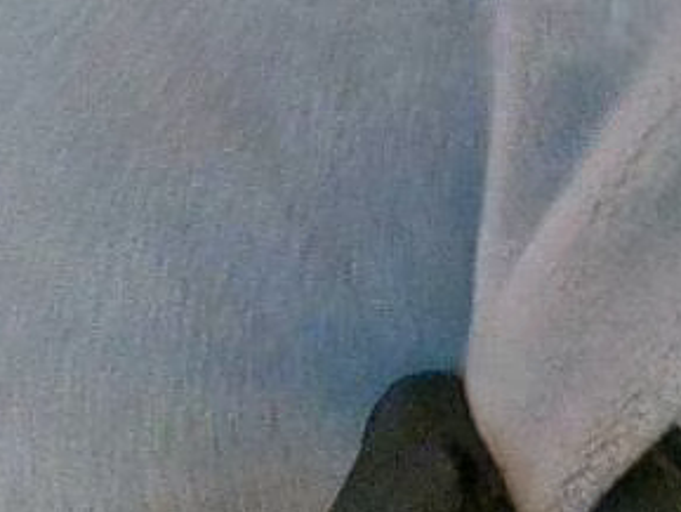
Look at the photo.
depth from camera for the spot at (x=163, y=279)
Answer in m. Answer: 0.099 m.
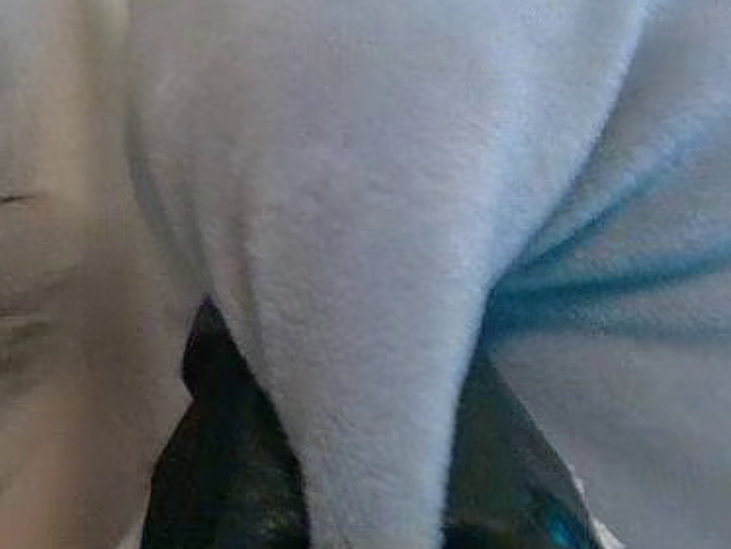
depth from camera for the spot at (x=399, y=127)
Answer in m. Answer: 0.070 m.
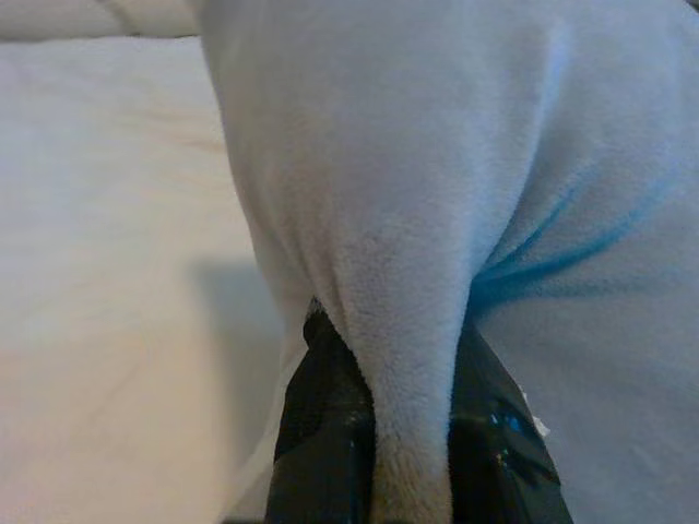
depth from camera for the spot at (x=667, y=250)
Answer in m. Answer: 0.095 m.
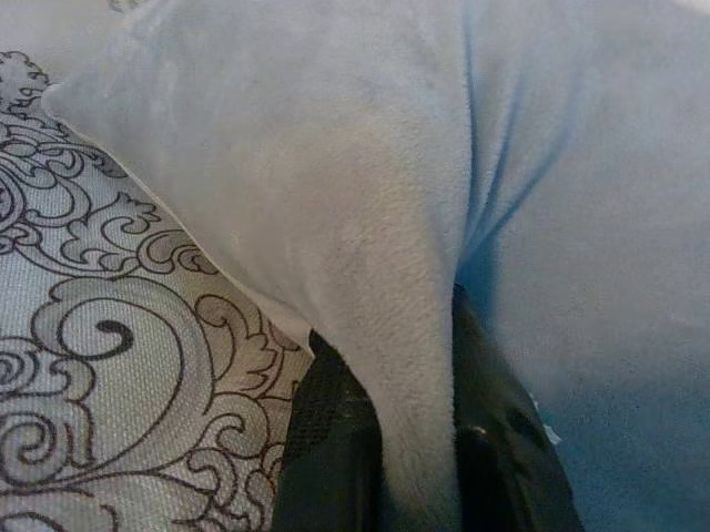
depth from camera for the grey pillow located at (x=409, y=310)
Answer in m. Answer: 0.063 m.
